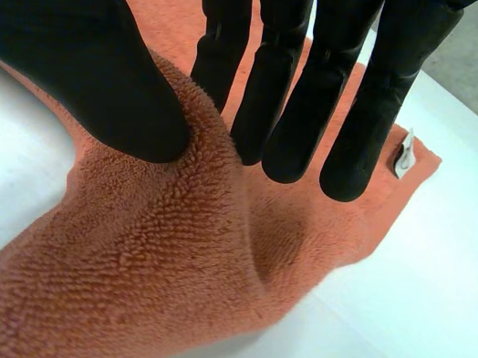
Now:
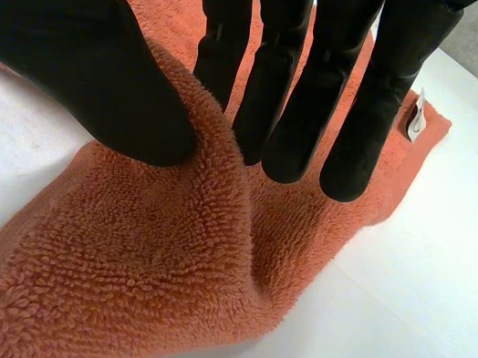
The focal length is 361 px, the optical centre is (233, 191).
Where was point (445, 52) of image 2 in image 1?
[439, 83]
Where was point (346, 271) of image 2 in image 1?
[326, 308]
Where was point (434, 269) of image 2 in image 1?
[412, 305]
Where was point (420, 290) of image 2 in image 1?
[397, 326]
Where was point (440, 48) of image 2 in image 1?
[434, 79]
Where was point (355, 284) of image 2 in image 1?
[334, 321]
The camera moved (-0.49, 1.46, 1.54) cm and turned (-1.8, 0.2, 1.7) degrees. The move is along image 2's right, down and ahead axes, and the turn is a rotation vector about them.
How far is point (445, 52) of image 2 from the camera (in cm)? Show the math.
In image 1: (439, 83)
Lens distortion: small
Corrected for the turn = (439, 83) rotated by (1.8, -0.2, -1.7) degrees = (436, 65)
Disparity in y = 65 − 52 = 13 px
Pixels from centre = 65 − 191 = -126 px
Depth = (focal length × move down − pixels from centre × move ahead) / disparity = (361 × 1.46 − (-126) × 1.54) / 13 = (527.06 − (-194.04)) / 13 = 721.1 / 13 = 55.5 cm
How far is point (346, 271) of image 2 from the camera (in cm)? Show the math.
In image 1: (326, 308)
Lens distortion: small
Corrected for the turn = (326, 308) rotated by (1.8, -0.2, -1.7) degrees = (327, 293)
Disparity in y = 293 − 271 = 22 px
Pixels from centre = 293 − 191 = 102 px
Depth = (focal length × move down − pixels from centre × move ahead) / disparity = (361 × 1.46 − 102 × 1.54) / 22 = (527.06 − 157.08) / 22 = 369.98 / 22 = 16.8 cm
